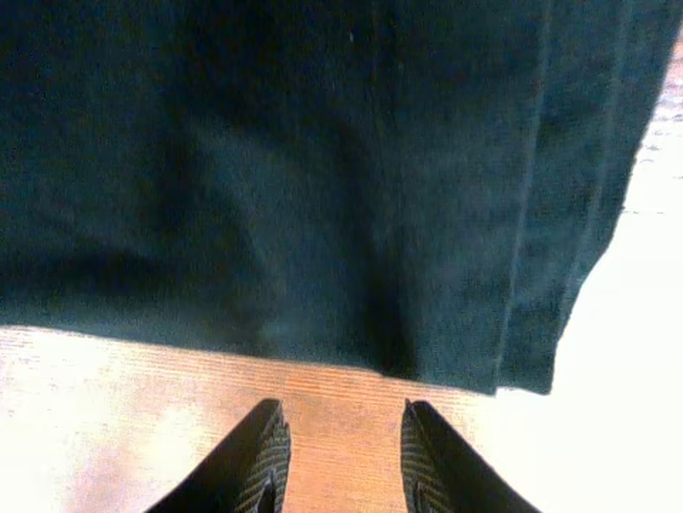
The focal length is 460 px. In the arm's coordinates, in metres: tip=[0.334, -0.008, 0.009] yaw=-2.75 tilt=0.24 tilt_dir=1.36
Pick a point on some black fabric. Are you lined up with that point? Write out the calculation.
Black fabric: at (292, 180)
Where the gripper would land: (351, 368)
Gap right in the picture: about -0.011 m
Gap up in the picture: about 0.048 m
Picture right, in the arm's axes = (cos(yaw), sin(yaw)) = (cos(-2.75), sin(-2.75)) = (-0.924, -0.382)
Picture up, in the arm's axes = (-sin(yaw), cos(yaw)) = (0.382, -0.924)
Move = gap right * picture right + gap up * picture up = -0.011 * (-0.924, -0.382) + 0.048 * (0.382, -0.924) = (0.029, -0.040) m
Target = tip + move = (0.334, -0.008) + (0.029, -0.040) = (0.363, -0.048) m
Length of the move = sqrt(0.029^2 + (-0.040)^2) = 0.049 m
Lined up (within 0.02 m)? 0.049 >= 0.02, so no
